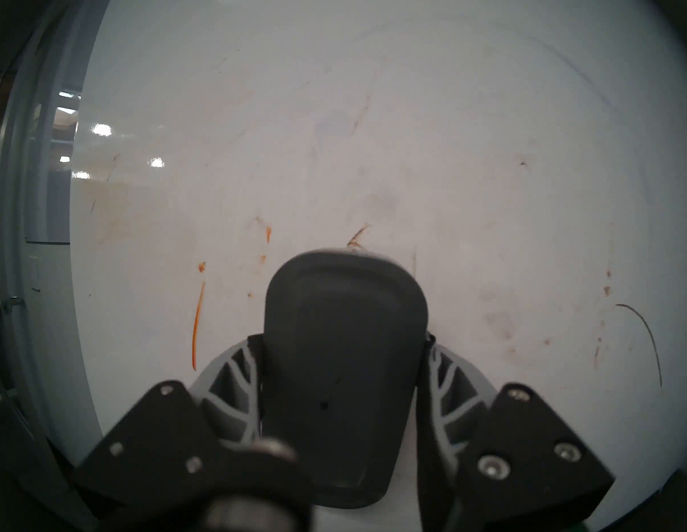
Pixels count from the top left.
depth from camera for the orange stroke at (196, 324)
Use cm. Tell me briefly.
Estimated at 17.2 cm.
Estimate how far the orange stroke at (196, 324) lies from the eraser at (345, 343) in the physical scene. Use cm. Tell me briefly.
approx 12.4 cm
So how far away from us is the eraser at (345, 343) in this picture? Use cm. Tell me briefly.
About 9.4 cm from the camera.
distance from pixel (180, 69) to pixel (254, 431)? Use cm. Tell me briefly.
I get 21.4 cm.
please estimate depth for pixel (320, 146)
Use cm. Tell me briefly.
13.8 cm from the camera.
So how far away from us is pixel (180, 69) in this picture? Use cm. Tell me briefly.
15.9 cm.
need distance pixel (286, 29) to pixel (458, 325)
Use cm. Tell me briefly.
18.2 cm or so.
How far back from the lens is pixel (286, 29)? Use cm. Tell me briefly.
Looks like 13.6 cm.
